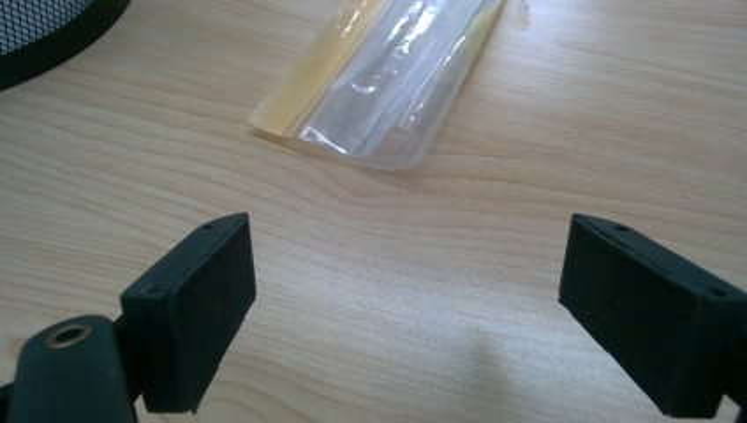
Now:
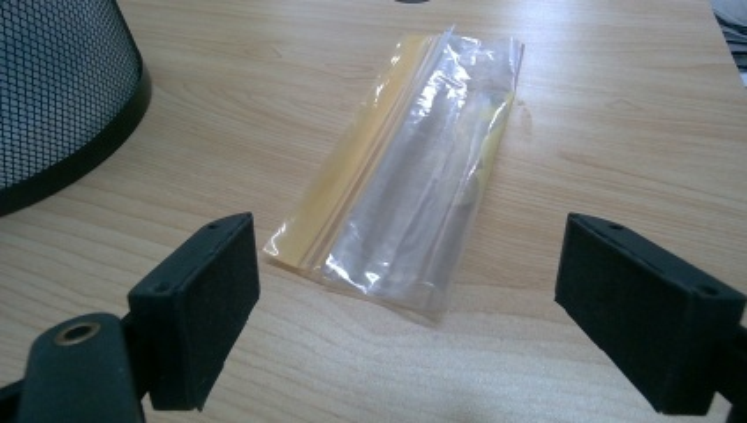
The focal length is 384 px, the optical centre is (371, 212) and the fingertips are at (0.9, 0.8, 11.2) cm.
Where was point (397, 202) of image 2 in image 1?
[382, 79]
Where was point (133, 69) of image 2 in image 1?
out of view
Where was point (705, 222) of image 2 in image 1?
[699, 102]
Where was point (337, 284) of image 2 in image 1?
[319, 151]
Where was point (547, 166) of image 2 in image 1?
[540, 52]
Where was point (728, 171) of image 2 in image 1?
[730, 56]
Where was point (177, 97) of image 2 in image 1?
out of view
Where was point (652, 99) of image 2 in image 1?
out of view
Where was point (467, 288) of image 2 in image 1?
[452, 157]
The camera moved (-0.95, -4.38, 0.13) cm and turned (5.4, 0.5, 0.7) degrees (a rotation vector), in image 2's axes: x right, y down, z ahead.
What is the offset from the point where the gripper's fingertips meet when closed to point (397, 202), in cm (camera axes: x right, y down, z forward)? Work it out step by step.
Match in image 1: (382, 79)
Lens distortion: small
With the camera's turn undone = (382, 79) rotated by (-5.4, -0.5, -0.7) degrees = (377, 118)
Parallax in y = 118 - 202 = -84 px
Pixels from centre = 118 - 212 = -94 px
Depth = (focal length * move down - pixels from centre * move ahead) / parallax = (384 * (-4.38) - (-94) * 0.13) / (-84) = (-1681.92 - (-12.22)) / (-84) = -1669.7 / (-84) = 19.9 cm
Right of the camera = (x - centre x) * depth / focal length = (397 - 371) * 19.9 / 384 = 1.3 cm
Down from the camera = (y - centre y) * depth / focal length = (202 - 212) * 19.9 / 384 = -0.5 cm
From the fingertips = (right, down, depth) - fingertips = (1.3, -0.5, 19.9) - (0.9, 0.8, 11.2) = (0.4, -1.3, 8.7) cm
Would closing now pinch that exact spot? no
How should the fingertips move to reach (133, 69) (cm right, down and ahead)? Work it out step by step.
Match in image 1: out of view, so can't triangulate
Depth by eye: about 25.2 cm
Right of the camera: about -15.9 cm
Down from the camera: about -9.5 cm
From the fingertips = (right, down, depth) - fingertips = (-15.9, -9.5, 25.2) - (0.9, 0.8, 11.2) = (-16.8, -10.3, 14.0) cm
Would closing now pinch that exact spot? no
